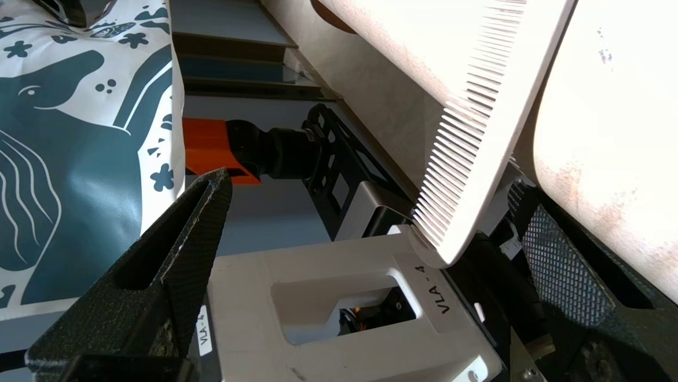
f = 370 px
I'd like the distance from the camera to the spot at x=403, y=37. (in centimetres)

The depth is 13.0 centimetres.

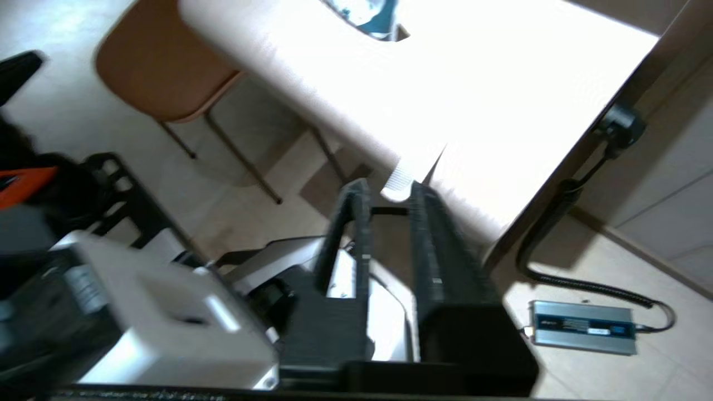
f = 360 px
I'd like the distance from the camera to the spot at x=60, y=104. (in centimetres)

The depth is 165.2 centimetres.

